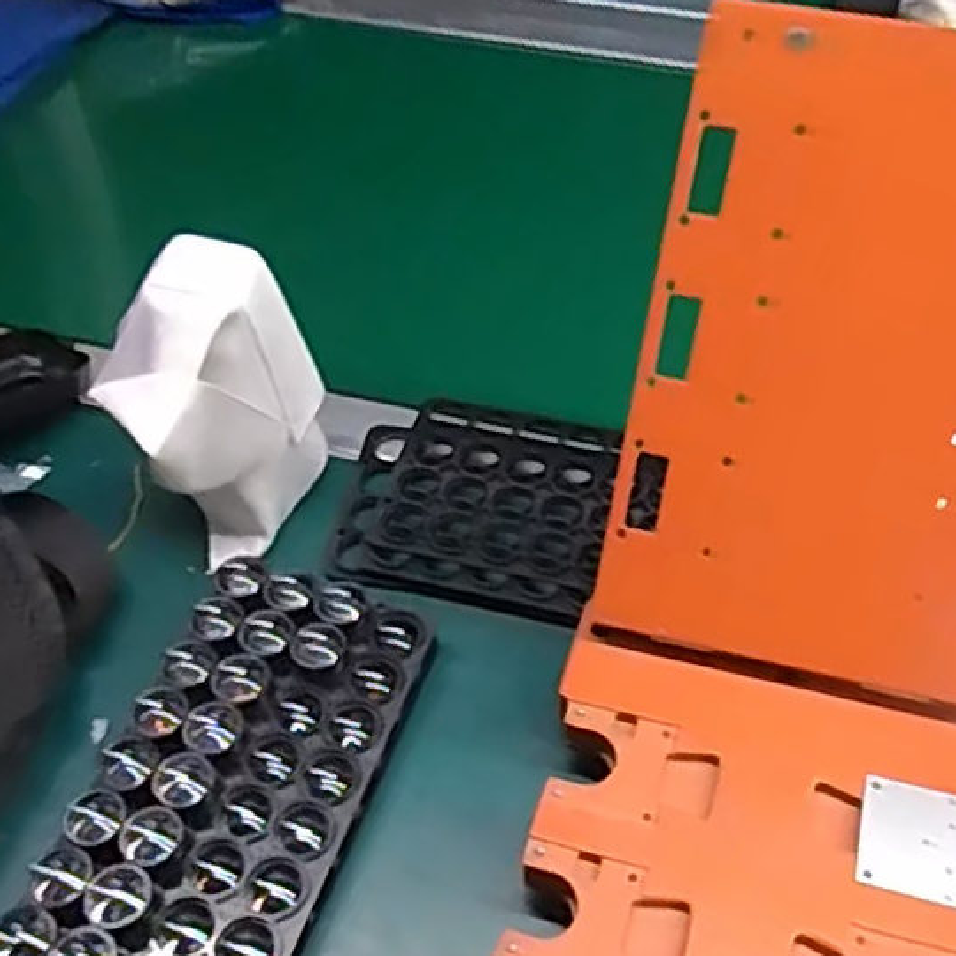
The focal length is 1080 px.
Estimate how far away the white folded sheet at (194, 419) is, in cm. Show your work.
Opposite edges: (144, 276), (305, 496)
True size ≈ 12.4 cm
Size in pixels = sqrt((305 - 144)^2 + (496 - 276)^2) = 273 px
Distance from the camera = focal length * true size / size in pixels = 1080 * 12.4 / 273 = 49.1 cm
